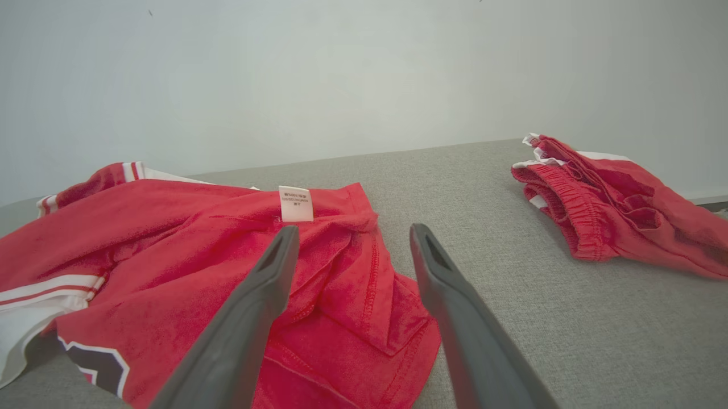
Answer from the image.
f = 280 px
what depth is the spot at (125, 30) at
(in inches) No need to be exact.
19 inches

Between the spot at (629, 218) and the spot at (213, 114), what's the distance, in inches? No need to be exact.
26 inches

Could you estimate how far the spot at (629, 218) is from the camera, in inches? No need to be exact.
8 inches

